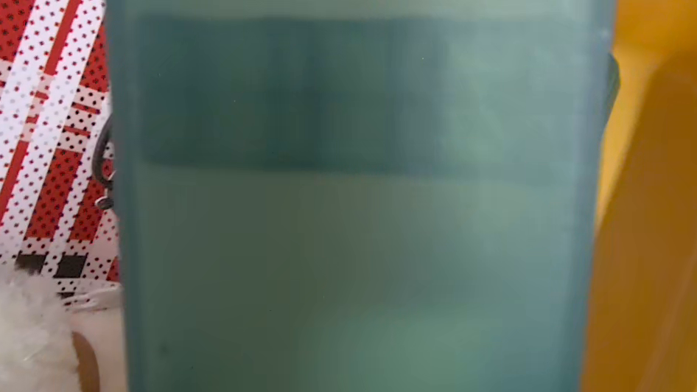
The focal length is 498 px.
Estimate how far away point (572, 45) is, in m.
0.066
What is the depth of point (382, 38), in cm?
6.7
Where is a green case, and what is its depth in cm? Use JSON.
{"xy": [356, 173], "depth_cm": 7.1}
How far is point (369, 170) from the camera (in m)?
0.071
